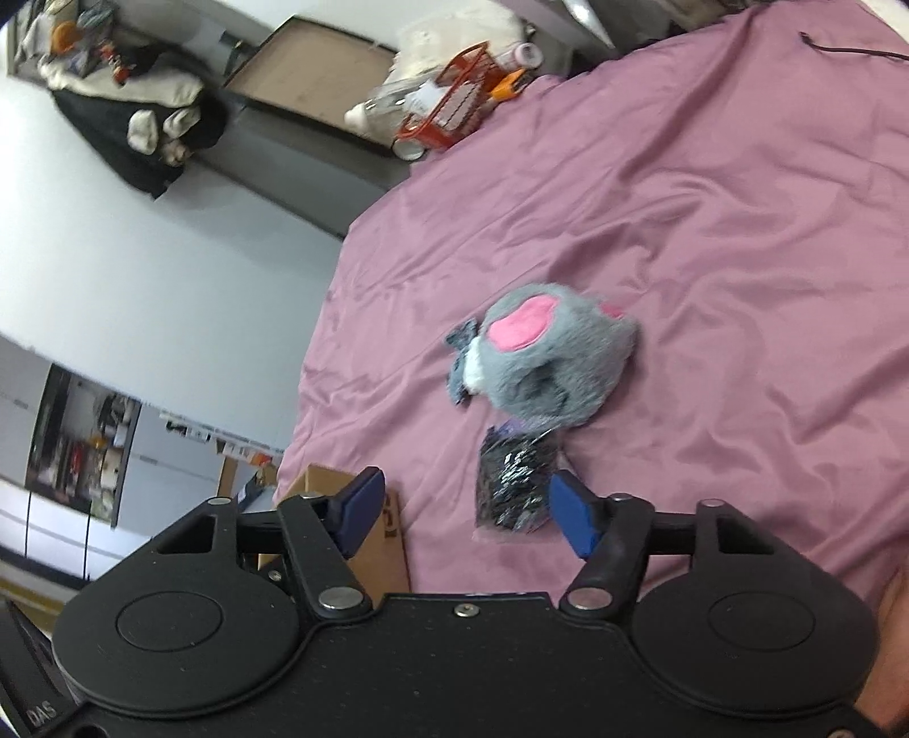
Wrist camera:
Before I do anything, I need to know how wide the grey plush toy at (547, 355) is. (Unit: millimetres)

81 mm

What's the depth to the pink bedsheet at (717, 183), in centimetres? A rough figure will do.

23 cm

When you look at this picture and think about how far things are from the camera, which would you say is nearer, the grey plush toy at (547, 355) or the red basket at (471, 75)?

the grey plush toy

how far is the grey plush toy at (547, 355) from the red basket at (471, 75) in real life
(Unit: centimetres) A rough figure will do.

54 cm

